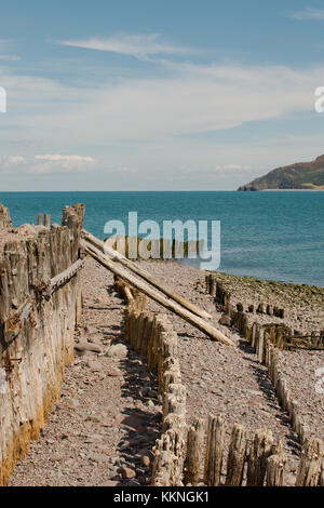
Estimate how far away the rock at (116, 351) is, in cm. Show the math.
Edges: (106, 351), (127, 351)
Physical size ≈ 37.8 cm
Size in the image = 127 - 106 = 21 px
Focal length ≈ 500 px
Depth = focal length · physical size / size in the image = 500 · 37.8 / 21 = 900.0 cm
